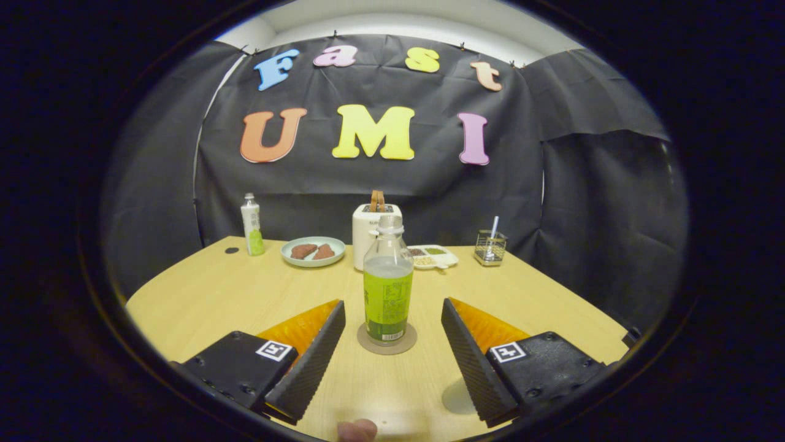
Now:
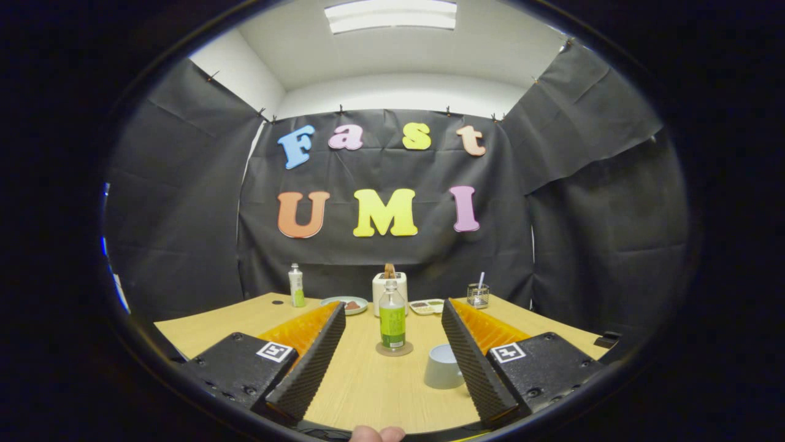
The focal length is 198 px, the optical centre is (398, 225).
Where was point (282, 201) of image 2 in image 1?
[248, 123]
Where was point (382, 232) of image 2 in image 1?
[370, 153]
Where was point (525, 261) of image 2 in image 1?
[532, 212]
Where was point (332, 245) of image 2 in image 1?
[305, 169]
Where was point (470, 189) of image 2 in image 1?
[481, 119]
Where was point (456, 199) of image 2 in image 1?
[465, 126]
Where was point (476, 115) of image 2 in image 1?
[494, 57]
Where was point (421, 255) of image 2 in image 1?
[415, 185]
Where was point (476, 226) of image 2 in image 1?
[485, 160]
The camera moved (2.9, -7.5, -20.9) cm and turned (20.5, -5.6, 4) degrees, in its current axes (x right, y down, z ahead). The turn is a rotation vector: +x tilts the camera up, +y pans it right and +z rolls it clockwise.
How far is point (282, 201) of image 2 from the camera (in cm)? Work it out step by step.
In image 1: (248, 123)
Lens distortion: too large to triangulate
Depth by eye ≈ 95.3 cm
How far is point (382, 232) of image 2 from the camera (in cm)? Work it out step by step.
In image 1: (370, 153)
Lens distortion: too large to triangulate
Depth by eye ≈ 98.7 cm
